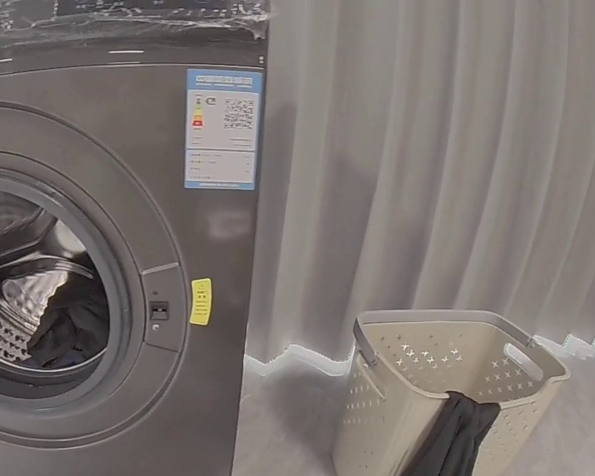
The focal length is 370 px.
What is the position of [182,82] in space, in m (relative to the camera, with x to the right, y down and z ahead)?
(-0.096, -0.143, 0.315)

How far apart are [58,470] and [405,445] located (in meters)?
0.538

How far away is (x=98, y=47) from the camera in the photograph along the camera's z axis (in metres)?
0.285

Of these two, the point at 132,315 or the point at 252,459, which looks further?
the point at 252,459

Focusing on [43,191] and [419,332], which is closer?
[43,191]

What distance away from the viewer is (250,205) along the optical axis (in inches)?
14.36

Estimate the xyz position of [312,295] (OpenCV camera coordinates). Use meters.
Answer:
(0.046, 0.171, 1.120)

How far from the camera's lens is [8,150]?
294 millimetres

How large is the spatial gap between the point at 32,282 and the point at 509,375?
3.316 feet

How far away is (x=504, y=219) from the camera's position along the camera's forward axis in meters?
1.155

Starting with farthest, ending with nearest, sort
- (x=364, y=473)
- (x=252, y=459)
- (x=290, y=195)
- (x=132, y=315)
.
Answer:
(x=290, y=195)
(x=252, y=459)
(x=364, y=473)
(x=132, y=315)

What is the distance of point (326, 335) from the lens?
1.124 meters

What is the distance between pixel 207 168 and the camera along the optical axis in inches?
13.52

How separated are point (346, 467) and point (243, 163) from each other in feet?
2.050

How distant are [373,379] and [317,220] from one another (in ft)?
1.807

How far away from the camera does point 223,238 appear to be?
14.45 inches

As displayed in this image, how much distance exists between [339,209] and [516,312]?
845 mm

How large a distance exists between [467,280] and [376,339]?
1.897 feet

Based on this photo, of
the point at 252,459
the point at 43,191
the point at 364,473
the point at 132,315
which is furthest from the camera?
the point at 252,459

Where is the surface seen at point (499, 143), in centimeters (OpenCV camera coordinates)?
(58.4, -28.2, 104.7)

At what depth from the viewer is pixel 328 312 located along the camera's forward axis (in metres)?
1.107

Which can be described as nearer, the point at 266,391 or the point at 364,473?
the point at 364,473

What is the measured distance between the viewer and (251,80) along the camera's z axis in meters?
0.332
